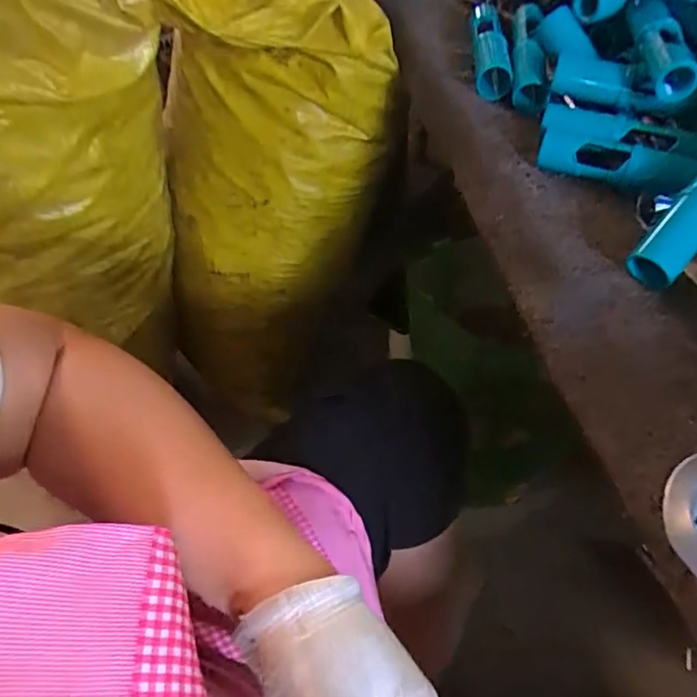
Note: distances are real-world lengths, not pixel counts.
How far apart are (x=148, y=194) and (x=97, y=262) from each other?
0.096 metres

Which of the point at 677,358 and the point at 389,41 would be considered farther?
the point at 389,41

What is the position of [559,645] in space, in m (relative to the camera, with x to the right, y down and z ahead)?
(0.290, 0.407, 0.760)

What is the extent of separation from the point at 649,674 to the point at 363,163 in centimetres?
76.0

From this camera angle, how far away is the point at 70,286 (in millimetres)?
667

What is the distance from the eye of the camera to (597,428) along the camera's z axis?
33.9cm

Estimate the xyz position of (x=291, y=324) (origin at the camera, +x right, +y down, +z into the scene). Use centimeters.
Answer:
(-8.4, -3.5, 87.0)

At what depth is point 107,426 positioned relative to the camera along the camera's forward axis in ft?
0.959

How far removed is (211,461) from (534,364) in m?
0.478

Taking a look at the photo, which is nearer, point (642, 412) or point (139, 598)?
point (139, 598)

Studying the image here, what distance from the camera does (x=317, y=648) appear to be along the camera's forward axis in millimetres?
215

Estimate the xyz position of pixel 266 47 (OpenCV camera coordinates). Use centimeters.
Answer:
(-7.9, -29.4, 57.4)

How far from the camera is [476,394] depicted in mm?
699

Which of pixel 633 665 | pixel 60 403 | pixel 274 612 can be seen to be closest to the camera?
pixel 274 612

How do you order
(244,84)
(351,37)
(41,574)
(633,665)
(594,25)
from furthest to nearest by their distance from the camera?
(633,665)
(244,84)
(351,37)
(594,25)
(41,574)

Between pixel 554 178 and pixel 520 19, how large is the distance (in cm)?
18.6

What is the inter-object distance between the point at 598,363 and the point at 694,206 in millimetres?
113

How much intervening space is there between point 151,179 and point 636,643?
860 millimetres

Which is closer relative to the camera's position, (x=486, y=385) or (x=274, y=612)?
(x=274, y=612)

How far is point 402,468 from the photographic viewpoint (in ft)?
1.650

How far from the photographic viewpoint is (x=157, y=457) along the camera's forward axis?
28.6 cm

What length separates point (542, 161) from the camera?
426mm

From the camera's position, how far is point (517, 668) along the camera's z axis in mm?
754
